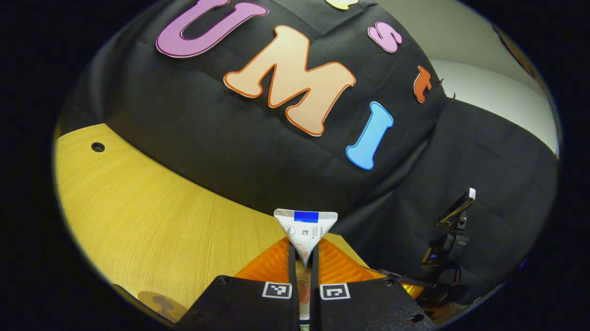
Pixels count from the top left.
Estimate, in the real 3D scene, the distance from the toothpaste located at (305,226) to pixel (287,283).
2.3 in
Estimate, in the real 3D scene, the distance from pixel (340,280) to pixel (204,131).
18.8 in
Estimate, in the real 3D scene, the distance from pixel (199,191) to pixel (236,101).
12.1 in
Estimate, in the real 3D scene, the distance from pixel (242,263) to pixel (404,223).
29.9 in
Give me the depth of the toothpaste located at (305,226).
4.7 in
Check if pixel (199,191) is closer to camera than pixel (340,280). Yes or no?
no
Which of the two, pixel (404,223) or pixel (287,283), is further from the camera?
pixel (404,223)
